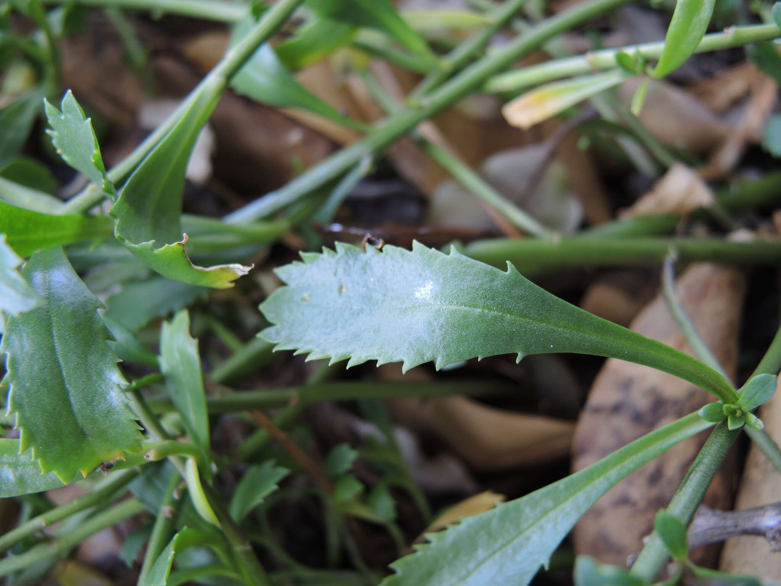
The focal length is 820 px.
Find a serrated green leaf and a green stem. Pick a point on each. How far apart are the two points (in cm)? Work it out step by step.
Serrated green leaf: pixel (444, 316), depth ≈ 13.0 cm
Green stem: pixel (319, 395), depth ≈ 17.5 cm
Gap in the image plane ≈ 3.0 cm
Depth gap = 17.5 − 13.0 = 4.5 cm
Distance = √(gap in the image plane² + depth gap²) = √(3.0² + 4.5²) = 5.4 cm
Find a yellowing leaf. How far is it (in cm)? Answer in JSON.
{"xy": [558, 98], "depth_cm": 17.1}
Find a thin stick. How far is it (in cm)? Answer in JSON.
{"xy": [293, 449], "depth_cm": 17.3}
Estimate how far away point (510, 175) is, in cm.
22.0
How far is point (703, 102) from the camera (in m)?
0.230
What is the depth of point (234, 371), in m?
0.179
